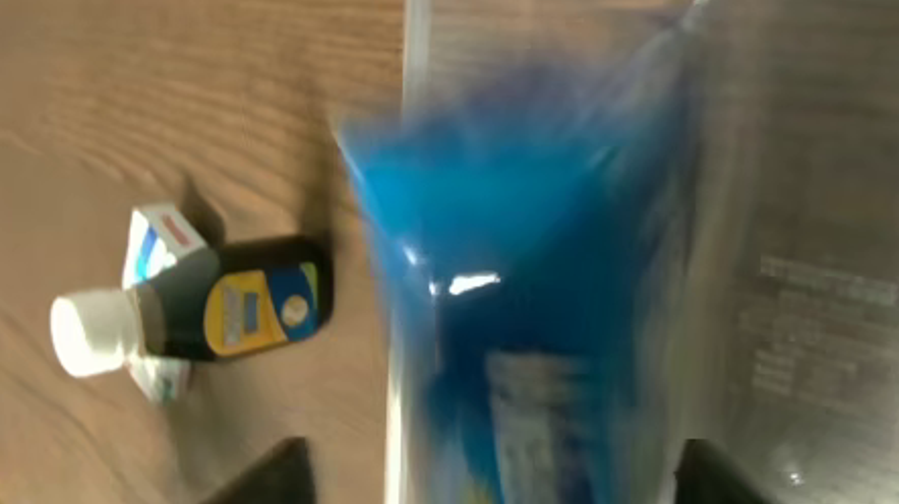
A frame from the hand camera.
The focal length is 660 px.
Query: Which way should the gripper drift, right or left, to steer clear of the dark bottle near [241, 301]?
Result: right
Query: Would cropping away the right half of this picture keep the dark bottle near [241, 301] in view?
Result: yes
